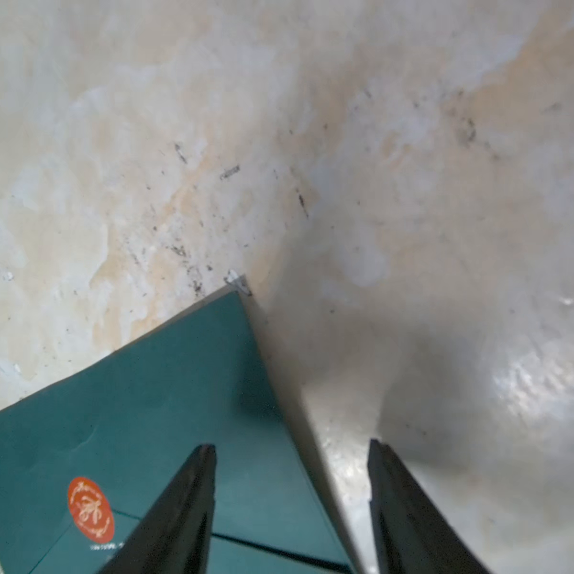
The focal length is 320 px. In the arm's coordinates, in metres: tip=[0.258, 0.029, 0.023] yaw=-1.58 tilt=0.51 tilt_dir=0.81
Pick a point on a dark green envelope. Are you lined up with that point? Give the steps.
Dark green envelope: pixel (116, 425)
Going straight down, the gripper lands at: (299, 434)
Offset right in the image ≈ -0.083 m
Offset up in the image ≈ -0.014 m (measured parallel to the ground, though from here the point appears above the landing spot)
Image right, in the arm's axes = (cos(yaw), sin(yaw)) = (cos(-1.58), sin(-1.58)) = (-0.009, -1.000)
Image up, in the arm's axes = (-sin(yaw), cos(yaw)) = (1.000, -0.009)
Move = offset right × image right + offset up × image up = -0.083 × (-0.009, -1.000) + (-0.014) × (1.000, -0.009) = (-0.013, 0.083) m
Target = tip + move = (0.258, 0.029) + (-0.013, 0.083) = (0.245, 0.112) m
Distance to move = √((-0.013)² + 0.083²) = 0.084 m
Lined up (within 0.02 m)? 0.084 ≥ 0.02, so no
